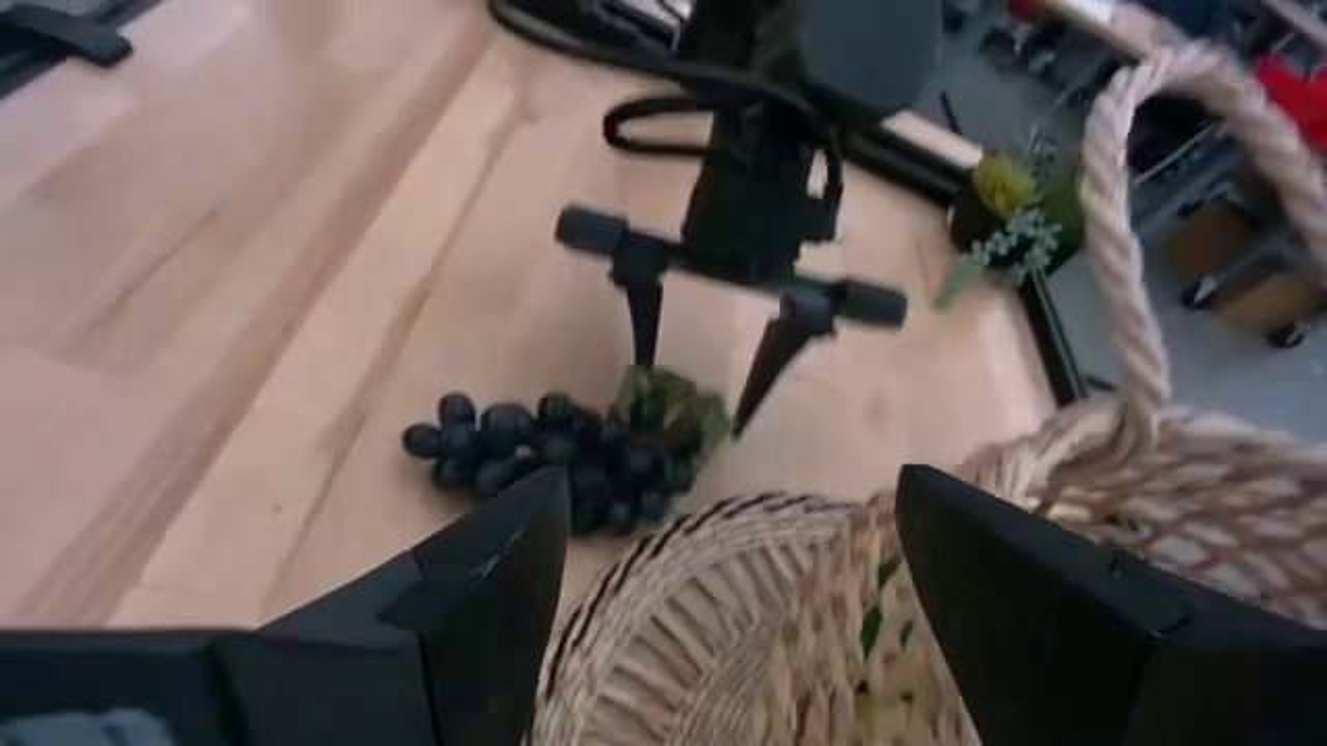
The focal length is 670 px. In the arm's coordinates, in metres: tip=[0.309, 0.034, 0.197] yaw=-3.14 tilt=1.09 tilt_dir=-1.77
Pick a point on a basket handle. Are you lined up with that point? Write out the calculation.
Basket handle: at (1195, 69)
Where the gripper would land if it went straight down: (502, 742)
Gap right in the image ≈ 0.140 m
Gap up in the image ≈ 0.148 m
Image right, in the arm's axes = (cos(yaw), sin(yaw)) = (cos(-3.14), sin(-3.14)) = (-1.000, -0.002)
Image up, in the arm's axes = (-sin(yaw), cos(yaw)) = (0.002, -1.000)
Move = gap right · image right + gap up · image up = 0.140 · (-1.000, -0.002) + 0.148 · (0.002, -1.000) = (-0.140, -0.148) m
Target = tip + move = (0.309, 0.034) + (-0.140, -0.148) = (0.169, -0.114) m
Length of the move = √((-0.140)² + (-0.148)²) = 0.204 m
Lined up (within 0.02 m)? 0.204 ≥ 0.02, so no
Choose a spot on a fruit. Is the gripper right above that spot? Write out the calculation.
Fruit: at (421, 434)
Where the gripper would land if it went straight down: (502, 742)
Gap right in the image ≈ -0.059 m
Gap up in the image ≈ 0.115 m
Image right, in the arm's axes = (cos(yaw), sin(yaw)) = (cos(-3.14), sin(-3.14)) = (-1.000, -0.002)
Image up, in the arm's axes = (-sin(yaw), cos(yaw)) = (0.002, -1.000)
Move = gap right · image right + gap up · image up = -0.059 · (-1.000, -0.002) + 0.115 · (0.002, -1.000) = (0.059, -0.115) m
Target = tip + move = (0.309, 0.034) + (0.059, -0.115) = (0.368, -0.081) m
Length of the move = √(0.059² + (-0.115)²) = 0.129 m
Lined up (within 0.02 m)? 0.129 ≥ 0.02, so no
